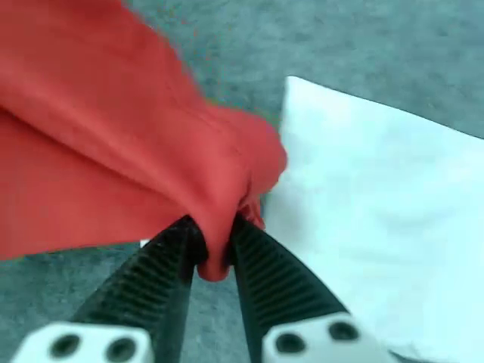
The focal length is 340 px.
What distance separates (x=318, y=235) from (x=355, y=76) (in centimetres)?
11.2

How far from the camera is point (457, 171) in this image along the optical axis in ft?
0.727

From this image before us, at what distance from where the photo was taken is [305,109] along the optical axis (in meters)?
0.219

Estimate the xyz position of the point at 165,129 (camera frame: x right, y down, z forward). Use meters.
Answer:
(-0.030, -0.020, 0.144)

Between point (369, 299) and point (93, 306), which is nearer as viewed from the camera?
point (93, 306)

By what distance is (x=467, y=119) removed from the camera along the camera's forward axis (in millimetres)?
247

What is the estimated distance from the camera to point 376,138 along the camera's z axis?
0.218 m

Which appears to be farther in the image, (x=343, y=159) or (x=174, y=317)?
(x=343, y=159)

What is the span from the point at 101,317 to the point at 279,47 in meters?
0.199

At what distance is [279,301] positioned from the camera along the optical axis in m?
0.090

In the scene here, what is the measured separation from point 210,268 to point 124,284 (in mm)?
41

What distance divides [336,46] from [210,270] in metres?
0.181

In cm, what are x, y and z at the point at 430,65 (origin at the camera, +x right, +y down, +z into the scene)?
(13.8, -8.0, 24.6)

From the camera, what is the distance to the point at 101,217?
155 millimetres

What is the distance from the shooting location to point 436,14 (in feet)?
0.820

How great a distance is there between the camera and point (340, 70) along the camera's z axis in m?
0.234

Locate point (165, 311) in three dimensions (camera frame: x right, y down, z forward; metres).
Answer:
(-0.018, 0.033, 0.085)

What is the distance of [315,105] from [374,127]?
0.131ft

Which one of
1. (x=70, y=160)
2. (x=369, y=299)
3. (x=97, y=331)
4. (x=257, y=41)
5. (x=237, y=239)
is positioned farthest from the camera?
(x=257, y=41)

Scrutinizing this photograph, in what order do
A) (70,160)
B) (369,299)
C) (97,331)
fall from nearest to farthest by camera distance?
(97,331) < (70,160) < (369,299)

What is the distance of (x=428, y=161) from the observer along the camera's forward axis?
220mm

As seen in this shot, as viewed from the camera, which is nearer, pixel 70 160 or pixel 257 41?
pixel 70 160

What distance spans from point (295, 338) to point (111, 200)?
0.107 meters
